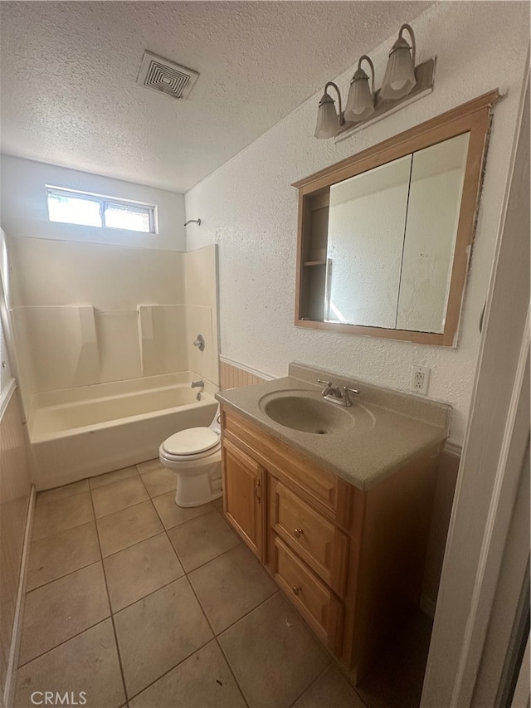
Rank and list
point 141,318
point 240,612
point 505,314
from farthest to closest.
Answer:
point 141,318
point 240,612
point 505,314

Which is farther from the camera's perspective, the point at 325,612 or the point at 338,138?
the point at 338,138

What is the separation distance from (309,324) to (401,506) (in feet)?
3.16

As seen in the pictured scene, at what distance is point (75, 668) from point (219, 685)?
557 mm

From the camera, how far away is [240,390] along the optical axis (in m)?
1.51

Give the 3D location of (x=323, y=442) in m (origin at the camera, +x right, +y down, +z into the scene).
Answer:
(0.21, 0.32, 1.02)

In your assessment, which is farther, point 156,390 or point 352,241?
point 156,390

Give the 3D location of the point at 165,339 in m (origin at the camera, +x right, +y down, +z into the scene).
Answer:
(-1.08, -0.15, 3.09)

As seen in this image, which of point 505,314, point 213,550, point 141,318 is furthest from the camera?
point 141,318

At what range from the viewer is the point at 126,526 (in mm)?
1761

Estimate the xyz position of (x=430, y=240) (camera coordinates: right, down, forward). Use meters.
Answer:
(0.65, -0.45, 1.12)

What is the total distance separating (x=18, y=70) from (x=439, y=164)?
188cm

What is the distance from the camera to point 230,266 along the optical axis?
2.29 m

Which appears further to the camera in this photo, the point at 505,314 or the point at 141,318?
the point at 141,318

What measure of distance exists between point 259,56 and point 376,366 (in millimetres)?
1469

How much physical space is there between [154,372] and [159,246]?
4.28 ft

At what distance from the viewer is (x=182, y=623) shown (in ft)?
4.04

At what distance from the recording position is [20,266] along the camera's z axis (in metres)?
2.33

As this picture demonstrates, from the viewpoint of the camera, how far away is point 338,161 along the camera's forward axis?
1.38 meters

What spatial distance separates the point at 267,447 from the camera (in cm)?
123

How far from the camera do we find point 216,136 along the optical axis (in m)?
1.85

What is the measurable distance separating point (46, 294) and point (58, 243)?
45cm

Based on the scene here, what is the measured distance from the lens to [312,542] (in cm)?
107
